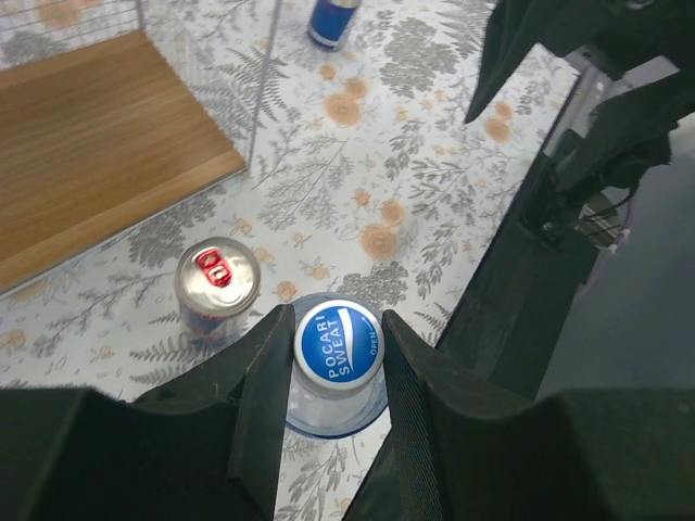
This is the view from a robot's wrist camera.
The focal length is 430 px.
Given the point at 263,488 and the point at 649,173, return the one closer to the camera. -> point at 263,488
How much distance lies between the point at 446,250 and the point at 414,186, point to point in metres? Digits only. -> 0.084
how far away is the point at 84,383 from the camera in this shot
(in metres) Digits only. -> 0.334
Let me know the depth of the point at 533,228. (in metres) Digits only. -> 0.528
What's the camera's distance to the point at 523,256 in metres? Digits only. -> 0.511
If I'm looking through this camera, how far away is the point at 414,186 in metres? Digits only. -> 0.499
Give me the depth of the point at 446,250. (in metres) Digits only. -> 0.481
